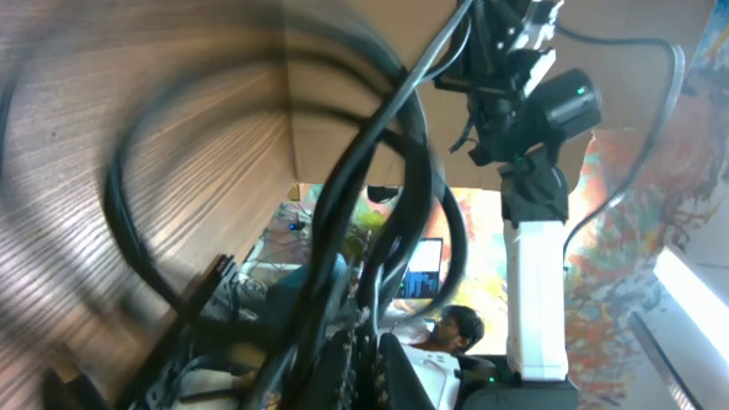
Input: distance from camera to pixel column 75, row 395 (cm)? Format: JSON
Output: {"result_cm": 35.1}
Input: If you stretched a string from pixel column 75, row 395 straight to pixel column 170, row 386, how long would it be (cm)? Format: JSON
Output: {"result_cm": 11.6}
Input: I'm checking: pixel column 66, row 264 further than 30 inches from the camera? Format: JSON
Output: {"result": false}
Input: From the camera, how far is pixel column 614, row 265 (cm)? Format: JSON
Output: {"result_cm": 264.5}
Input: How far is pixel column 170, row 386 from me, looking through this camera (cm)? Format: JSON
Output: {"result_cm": 45.5}
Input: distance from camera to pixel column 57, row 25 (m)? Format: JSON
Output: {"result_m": 0.316}
